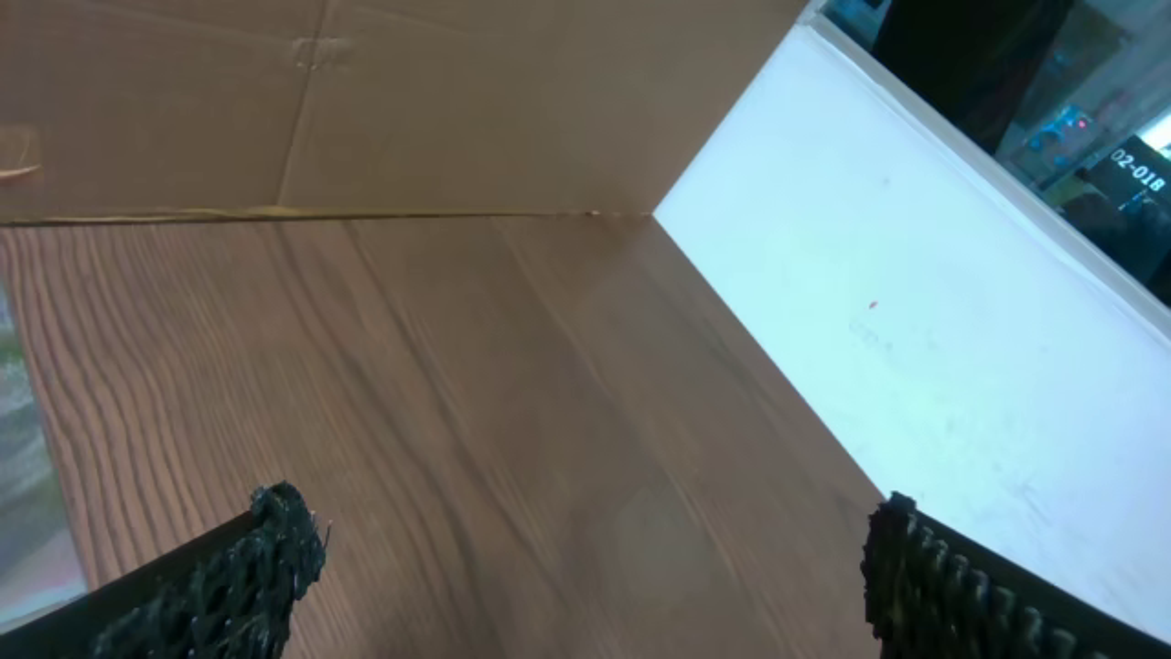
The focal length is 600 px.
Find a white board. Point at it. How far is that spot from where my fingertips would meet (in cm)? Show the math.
Where the fingertips would meet: at (584, 539), depth ≈ 9.5 cm
White board: at (915, 312), depth ≈ 74.7 cm
Ahead = object depth − fingertip depth = 74.7 − 9.5 = 65.2 cm
Right of the fingertips ≈ 41.2 cm
Down from the fingertips ≈ -5.5 cm
Total distance = √(ahead² + right² + down²) = √(65.2² + 41.2² + (-5.5)²) = 77.3 cm
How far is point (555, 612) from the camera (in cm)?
45.8
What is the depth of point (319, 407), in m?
0.468
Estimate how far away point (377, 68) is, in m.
0.505
